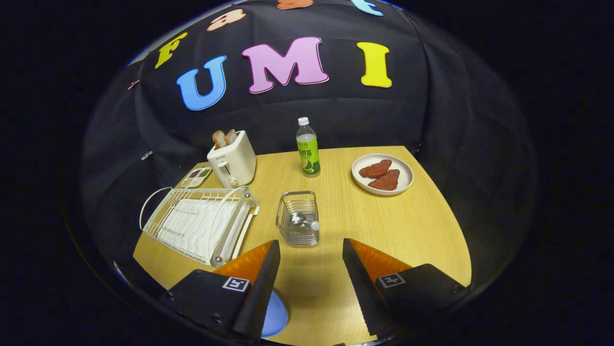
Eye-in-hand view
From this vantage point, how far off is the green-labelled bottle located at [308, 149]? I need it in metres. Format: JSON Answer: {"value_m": 0.447}
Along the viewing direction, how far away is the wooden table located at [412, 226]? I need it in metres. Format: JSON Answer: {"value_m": 0.302}
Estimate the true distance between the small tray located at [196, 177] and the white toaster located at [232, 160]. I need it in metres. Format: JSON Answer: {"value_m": 0.334}
